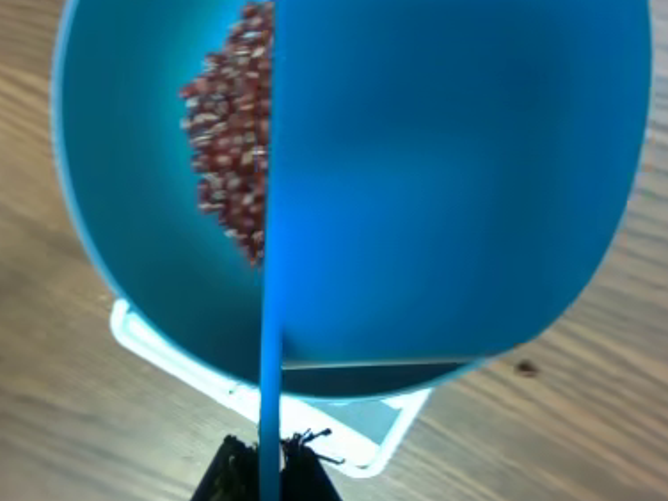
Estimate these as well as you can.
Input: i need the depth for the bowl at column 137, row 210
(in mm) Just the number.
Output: 203
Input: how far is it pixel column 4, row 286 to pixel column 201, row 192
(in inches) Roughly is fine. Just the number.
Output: 7
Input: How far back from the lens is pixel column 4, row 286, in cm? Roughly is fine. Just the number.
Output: 31
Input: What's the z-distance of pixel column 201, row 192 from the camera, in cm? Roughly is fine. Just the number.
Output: 23
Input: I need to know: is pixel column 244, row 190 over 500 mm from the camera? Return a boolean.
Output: False
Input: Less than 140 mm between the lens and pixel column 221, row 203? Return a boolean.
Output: False
